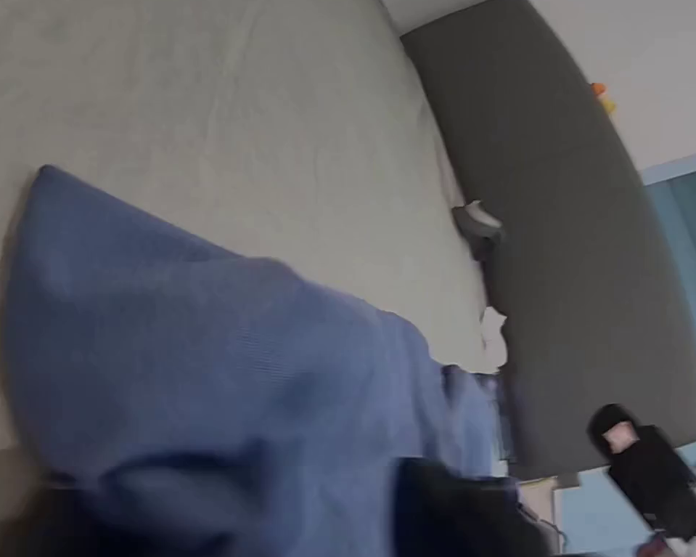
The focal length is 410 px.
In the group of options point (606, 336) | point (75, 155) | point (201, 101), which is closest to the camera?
point (75, 155)

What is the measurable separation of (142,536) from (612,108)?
4.431ft

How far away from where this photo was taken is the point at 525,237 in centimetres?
96.2

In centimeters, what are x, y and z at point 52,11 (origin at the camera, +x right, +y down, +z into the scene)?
(-8.2, -8.0, 8.2)

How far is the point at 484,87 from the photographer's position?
1139mm

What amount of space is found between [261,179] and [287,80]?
9.9 centimetres

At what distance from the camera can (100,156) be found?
0.323 feet

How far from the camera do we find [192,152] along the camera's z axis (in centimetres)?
13.5

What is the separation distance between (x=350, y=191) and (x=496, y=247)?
73.5 cm

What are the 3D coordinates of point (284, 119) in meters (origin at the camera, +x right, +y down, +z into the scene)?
(-0.033, -0.088, 0.216)

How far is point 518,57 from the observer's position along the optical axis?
1.12m

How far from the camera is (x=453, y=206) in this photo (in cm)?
87.4

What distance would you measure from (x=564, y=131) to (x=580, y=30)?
500 mm

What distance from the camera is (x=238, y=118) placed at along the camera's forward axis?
0.559 ft

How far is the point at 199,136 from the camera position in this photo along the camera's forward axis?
0.464 feet

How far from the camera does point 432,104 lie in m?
1.21

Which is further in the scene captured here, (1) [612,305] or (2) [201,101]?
(1) [612,305]

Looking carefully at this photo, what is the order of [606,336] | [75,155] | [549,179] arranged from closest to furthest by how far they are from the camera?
1. [75,155]
2. [606,336]
3. [549,179]

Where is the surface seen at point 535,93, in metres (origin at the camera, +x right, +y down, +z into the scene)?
(0.556, -0.526, 1.057)

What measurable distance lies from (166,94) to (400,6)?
149.5 cm

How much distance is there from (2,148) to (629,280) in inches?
41.08

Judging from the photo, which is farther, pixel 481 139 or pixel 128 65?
pixel 481 139

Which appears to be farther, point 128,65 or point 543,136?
point 543,136
